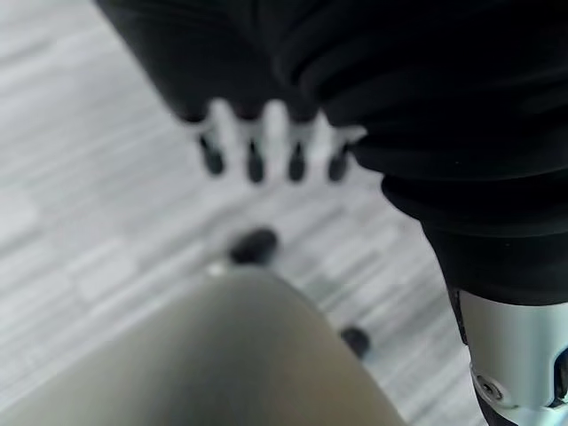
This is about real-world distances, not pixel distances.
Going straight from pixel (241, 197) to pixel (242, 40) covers 52.4 centimetres.
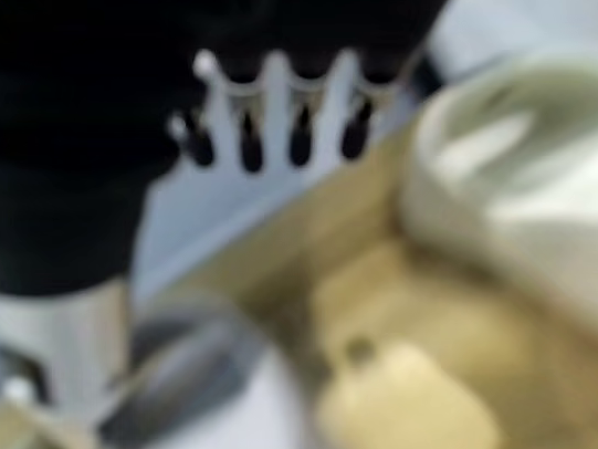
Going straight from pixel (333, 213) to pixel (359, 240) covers 2.2 centimetres.
